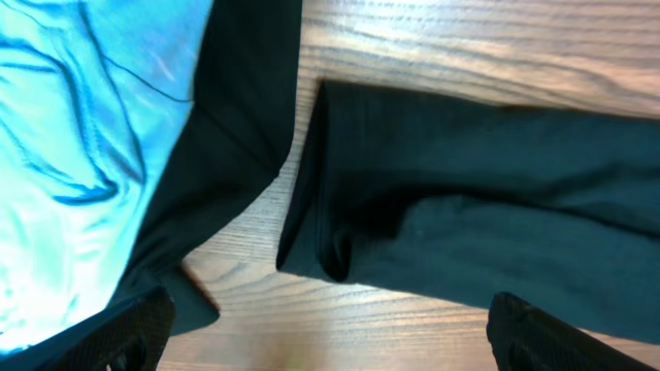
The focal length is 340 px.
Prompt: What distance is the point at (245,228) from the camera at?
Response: approximately 22.6 centimeters

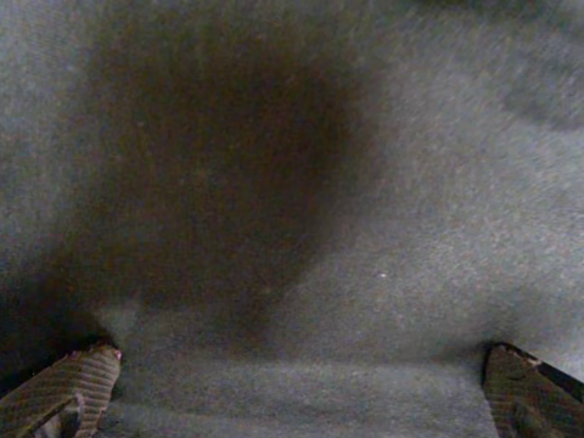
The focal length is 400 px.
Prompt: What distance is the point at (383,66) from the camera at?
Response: approximately 7.9 centimeters

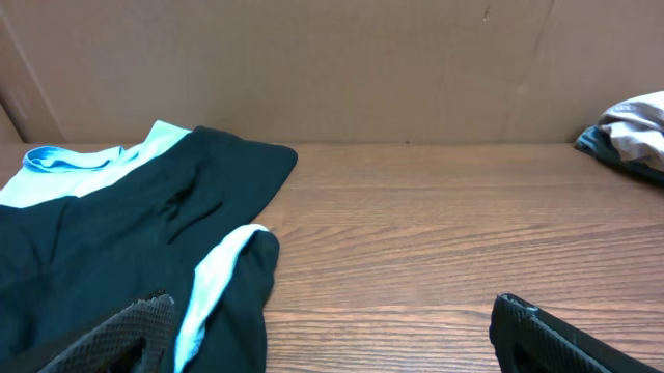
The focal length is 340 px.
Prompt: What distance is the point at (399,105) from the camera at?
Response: approximately 58.4 centimeters

